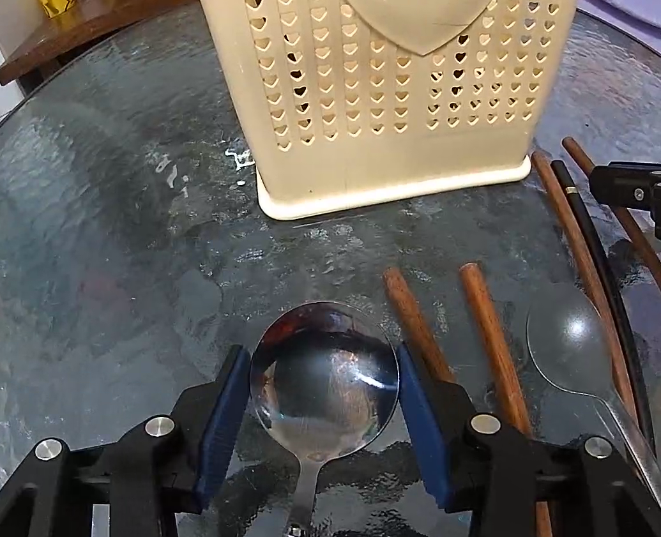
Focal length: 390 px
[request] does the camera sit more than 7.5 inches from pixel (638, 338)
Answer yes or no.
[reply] No.
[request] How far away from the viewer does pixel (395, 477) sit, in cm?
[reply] Approximately 11.0 centimetres.
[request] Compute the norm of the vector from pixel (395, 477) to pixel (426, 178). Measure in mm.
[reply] Approximately 122 millimetres.
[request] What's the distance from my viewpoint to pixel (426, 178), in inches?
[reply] Approximately 6.5 inches.
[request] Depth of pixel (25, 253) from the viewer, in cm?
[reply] Approximately 17.7 centimetres.
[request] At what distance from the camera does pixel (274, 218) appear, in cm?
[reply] Approximately 16.9 centimetres.
